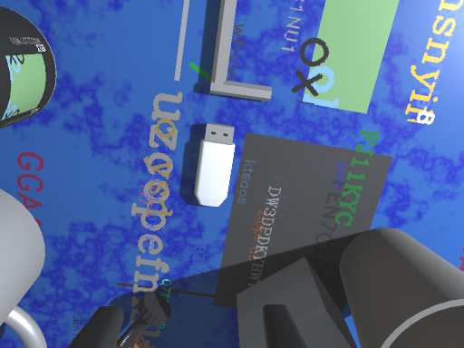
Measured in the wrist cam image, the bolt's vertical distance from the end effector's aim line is 8 centimeters down.
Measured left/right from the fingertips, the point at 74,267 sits 8 centimeters left.
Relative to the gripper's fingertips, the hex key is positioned 1 centimeter right, 6 centimeters up and 11 centimeters forward.
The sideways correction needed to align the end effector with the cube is 5 centimeters right.
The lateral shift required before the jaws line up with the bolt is 3 centimeters left.
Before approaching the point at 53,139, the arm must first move 8 centimeters left and 2 centimeters up.
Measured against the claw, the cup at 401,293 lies right.
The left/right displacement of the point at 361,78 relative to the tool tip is 8 centimeters right.
